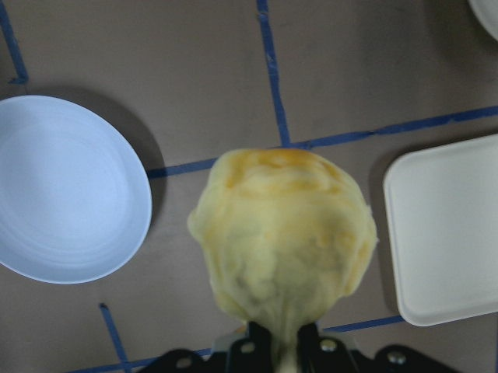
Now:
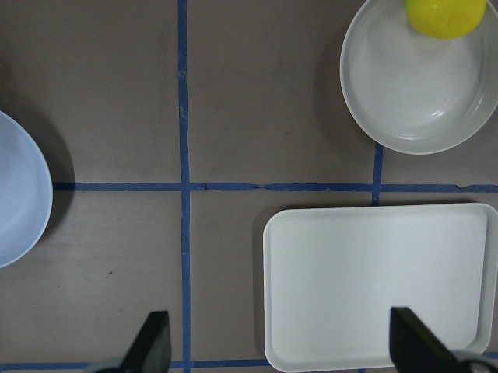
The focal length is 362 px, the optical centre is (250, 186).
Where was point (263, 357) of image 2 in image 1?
[396, 314]
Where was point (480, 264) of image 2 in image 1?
out of view
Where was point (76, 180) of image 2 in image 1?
[167, 164]
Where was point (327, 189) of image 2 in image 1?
[452, 121]
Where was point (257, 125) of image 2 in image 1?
[360, 60]
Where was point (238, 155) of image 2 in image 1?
[342, 100]
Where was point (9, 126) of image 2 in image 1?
[85, 118]
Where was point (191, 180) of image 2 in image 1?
[292, 140]
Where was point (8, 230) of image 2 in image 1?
[107, 231]
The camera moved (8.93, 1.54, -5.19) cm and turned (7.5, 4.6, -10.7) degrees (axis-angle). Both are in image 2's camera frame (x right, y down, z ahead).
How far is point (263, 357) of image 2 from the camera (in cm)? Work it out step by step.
Match in image 1: (396, 314)
Lens distortion: small
With the camera's turn undone = (396, 314) rotated by (-7.5, -4.6, 10.7) degrees = (340, 389)
Parallax in x = 340 − 263 = 77 px
Pixels from centre = 340 − 250 = 90 px
Depth = (focal length × move right − pixels from centre × move ahead) ÷ parallax = (362 × 8.93 − 90 × (-5.19)) ÷ 77 = (3232.66 − (-467.1)) ÷ 77 = 3699.76 ÷ 77 = 48.0 cm
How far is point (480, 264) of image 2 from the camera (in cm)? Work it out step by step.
Match in image 1: out of view, so can't triangulate
Depth by eye ≈ 47.7 cm
